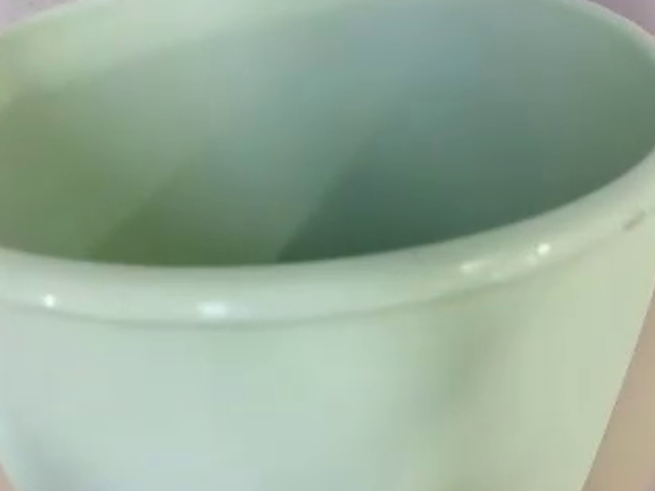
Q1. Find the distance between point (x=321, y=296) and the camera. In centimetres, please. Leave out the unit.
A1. 4.7

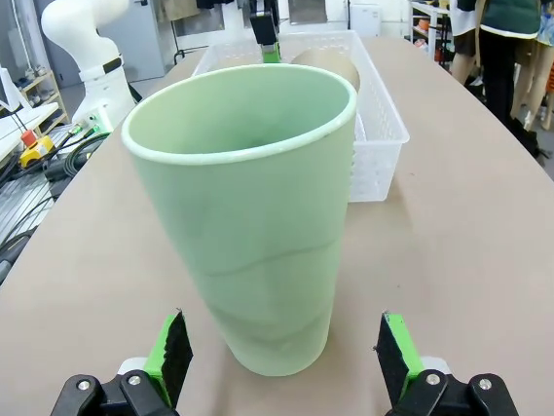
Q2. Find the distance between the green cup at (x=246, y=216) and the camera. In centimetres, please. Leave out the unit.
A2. 10.4

